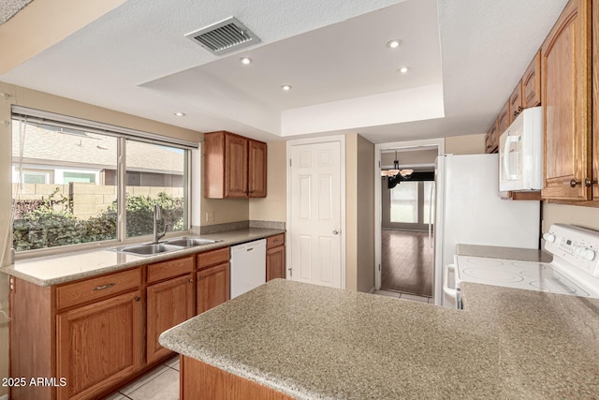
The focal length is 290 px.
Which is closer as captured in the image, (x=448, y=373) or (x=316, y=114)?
(x=448, y=373)

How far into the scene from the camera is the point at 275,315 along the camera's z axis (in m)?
1.04

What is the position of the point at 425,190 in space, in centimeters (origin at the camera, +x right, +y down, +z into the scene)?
(459, -34, 1055)

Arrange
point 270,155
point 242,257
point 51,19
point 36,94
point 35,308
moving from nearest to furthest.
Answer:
point 51,19, point 35,308, point 36,94, point 242,257, point 270,155

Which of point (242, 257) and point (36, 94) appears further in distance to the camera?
point (242, 257)

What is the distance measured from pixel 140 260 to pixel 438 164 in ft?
8.64

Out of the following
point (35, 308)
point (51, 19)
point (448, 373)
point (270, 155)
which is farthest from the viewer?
point (270, 155)

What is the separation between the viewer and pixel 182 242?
3.04 metres

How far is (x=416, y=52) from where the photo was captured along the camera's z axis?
82.4 inches

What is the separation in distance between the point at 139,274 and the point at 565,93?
2.54 m

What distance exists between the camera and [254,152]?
381cm

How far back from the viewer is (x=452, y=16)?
1152 millimetres

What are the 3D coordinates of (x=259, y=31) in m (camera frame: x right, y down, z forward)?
(-0.18, -0.76, 1.31)

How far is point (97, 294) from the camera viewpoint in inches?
72.4

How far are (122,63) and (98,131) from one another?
1.11 meters

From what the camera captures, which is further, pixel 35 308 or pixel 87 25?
pixel 35 308

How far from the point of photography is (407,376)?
69 centimetres

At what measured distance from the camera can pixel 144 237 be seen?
285cm

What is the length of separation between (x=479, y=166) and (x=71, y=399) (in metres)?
3.38

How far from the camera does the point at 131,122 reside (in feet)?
8.71

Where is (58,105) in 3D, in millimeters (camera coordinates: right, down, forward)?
(-1791, -702, 2152)

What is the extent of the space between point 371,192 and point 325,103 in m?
1.46

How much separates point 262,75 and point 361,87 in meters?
0.96
